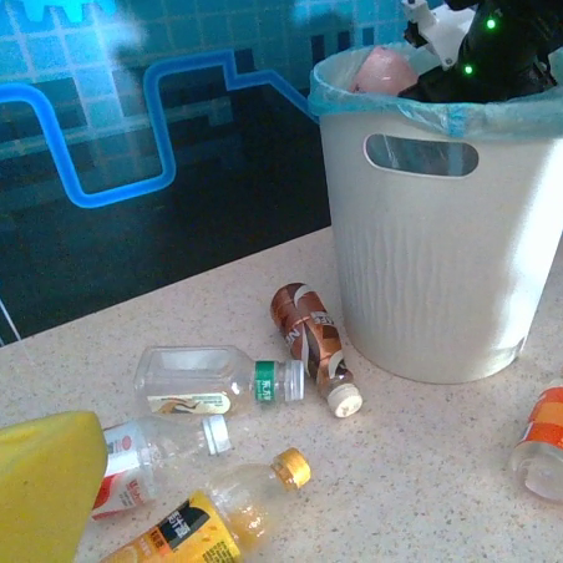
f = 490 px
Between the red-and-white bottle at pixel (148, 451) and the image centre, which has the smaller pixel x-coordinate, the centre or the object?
the object

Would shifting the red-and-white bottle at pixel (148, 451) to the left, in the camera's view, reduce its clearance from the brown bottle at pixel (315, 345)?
no

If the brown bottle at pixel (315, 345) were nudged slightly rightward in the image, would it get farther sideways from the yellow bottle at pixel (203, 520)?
yes

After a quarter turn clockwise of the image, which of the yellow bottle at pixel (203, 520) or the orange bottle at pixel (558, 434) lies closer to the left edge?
the yellow bottle

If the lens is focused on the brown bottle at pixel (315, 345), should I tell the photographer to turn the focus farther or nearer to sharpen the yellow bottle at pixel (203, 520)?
nearer

